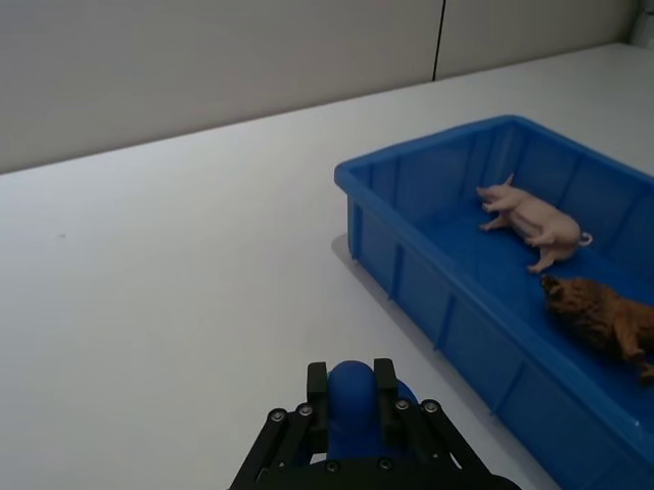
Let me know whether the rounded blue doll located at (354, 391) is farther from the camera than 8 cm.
yes
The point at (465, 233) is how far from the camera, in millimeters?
317 mm
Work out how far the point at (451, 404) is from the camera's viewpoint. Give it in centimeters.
21.3 cm
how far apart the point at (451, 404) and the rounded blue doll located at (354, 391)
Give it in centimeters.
8.0 cm
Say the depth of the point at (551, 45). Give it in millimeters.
659 mm
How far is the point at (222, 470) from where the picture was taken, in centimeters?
18.9 cm
